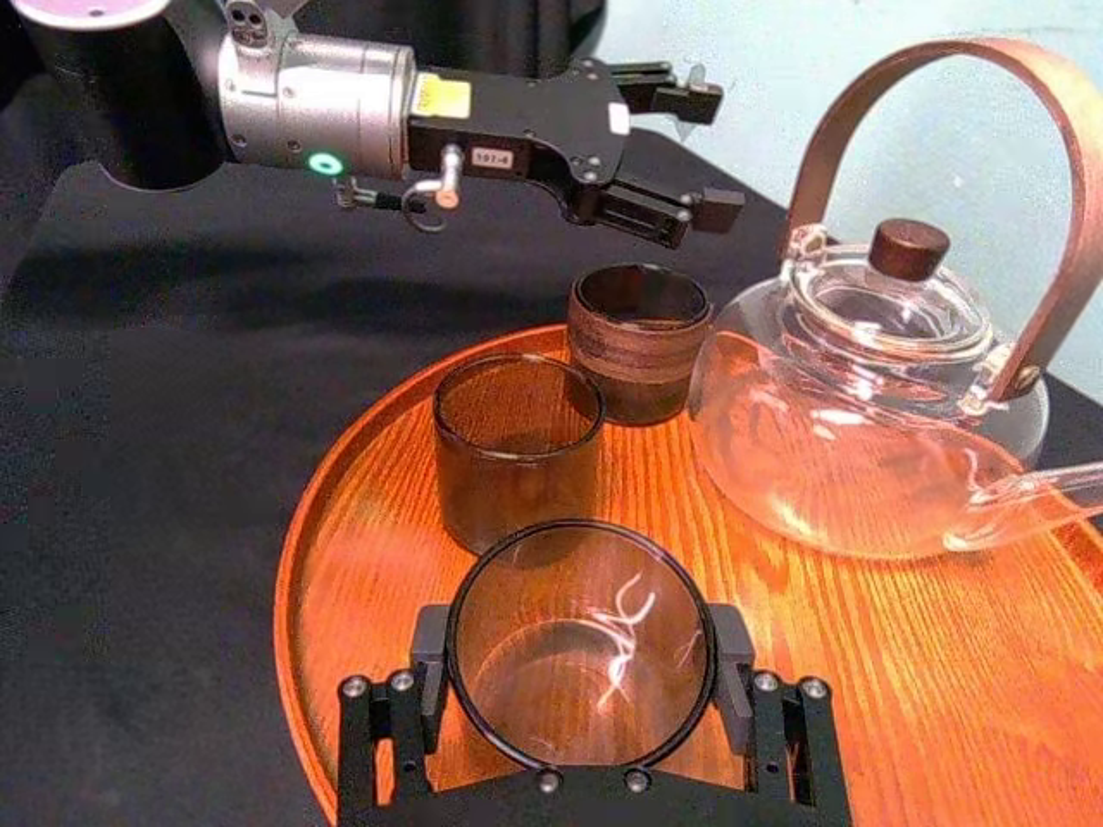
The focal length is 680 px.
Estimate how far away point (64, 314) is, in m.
0.411
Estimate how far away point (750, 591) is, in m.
0.269
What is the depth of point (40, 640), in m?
0.240
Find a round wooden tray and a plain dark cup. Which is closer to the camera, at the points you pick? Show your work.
Round wooden tray: pixel (962, 662), depth ≈ 24.7 cm
Plain dark cup: pixel (519, 417), depth ≈ 30.4 cm
Depths: 24.7 < 30.4
Answer: round wooden tray
